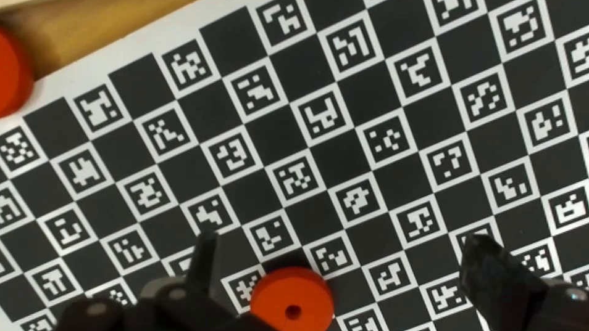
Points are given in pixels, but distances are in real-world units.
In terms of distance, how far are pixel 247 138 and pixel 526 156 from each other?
4.46 inches

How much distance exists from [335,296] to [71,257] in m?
0.120

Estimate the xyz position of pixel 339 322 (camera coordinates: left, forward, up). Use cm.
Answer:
(-2.1, 21.0, -7.3)

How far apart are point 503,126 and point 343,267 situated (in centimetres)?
8.7

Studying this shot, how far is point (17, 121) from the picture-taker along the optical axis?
0.175 meters

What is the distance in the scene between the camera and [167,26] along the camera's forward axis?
17.0cm

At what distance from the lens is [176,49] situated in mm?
172

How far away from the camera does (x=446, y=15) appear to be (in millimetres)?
176

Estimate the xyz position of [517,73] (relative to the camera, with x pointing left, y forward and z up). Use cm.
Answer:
(-8.5, 18.3, 3.5)

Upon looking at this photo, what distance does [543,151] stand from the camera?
0.193 meters

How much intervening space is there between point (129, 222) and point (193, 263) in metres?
0.073

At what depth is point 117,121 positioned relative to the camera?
17.8 cm

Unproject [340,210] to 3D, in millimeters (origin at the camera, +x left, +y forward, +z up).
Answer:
(-19, 194, -19)

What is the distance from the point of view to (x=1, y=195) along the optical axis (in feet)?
0.599

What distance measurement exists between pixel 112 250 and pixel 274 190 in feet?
0.252

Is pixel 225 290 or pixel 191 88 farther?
pixel 225 290

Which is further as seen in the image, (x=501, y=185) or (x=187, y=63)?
(x=501, y=185)

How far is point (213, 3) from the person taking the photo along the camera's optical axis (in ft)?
0.553

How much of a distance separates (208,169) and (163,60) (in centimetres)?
4.7

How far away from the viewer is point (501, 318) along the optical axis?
0.451 feet
